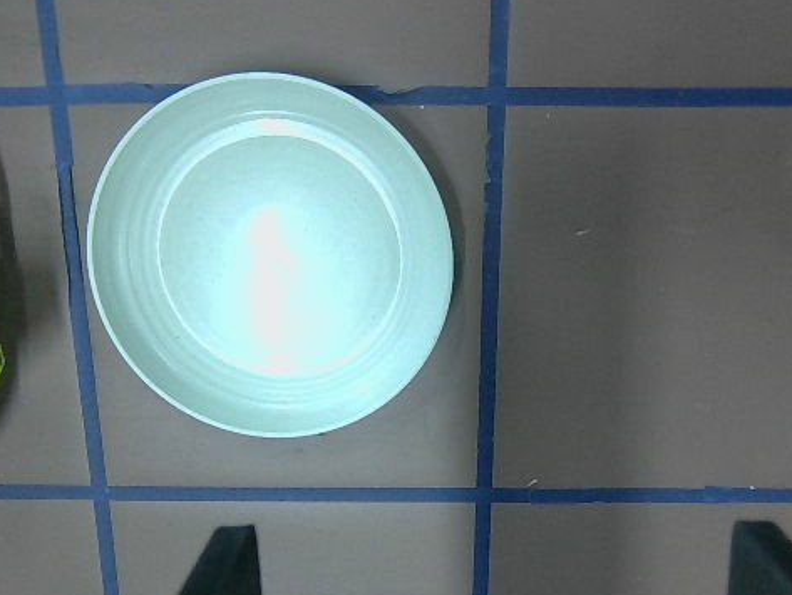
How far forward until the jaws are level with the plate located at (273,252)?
29.3 cm
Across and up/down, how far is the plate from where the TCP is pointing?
left by 11.0 cm and up by 3.4 cm
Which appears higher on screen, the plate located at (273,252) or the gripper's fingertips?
the plate located at (273,252)
